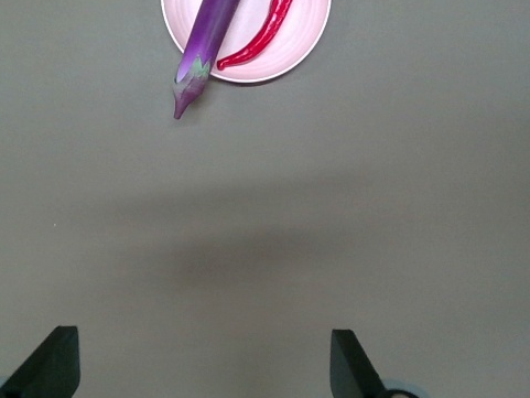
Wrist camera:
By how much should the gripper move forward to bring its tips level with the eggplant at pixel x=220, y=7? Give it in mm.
Approx. 331 mm
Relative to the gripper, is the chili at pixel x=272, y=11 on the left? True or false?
False
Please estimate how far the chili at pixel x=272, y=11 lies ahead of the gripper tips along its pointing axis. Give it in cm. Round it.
Approx. 36 cm
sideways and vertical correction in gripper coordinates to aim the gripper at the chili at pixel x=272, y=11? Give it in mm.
Right 55 mm; up 224 mm
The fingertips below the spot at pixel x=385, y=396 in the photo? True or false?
False
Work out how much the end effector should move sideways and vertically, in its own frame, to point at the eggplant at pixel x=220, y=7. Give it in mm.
Left 5 mm; up 222 mm
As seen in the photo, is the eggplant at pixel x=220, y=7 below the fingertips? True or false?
False
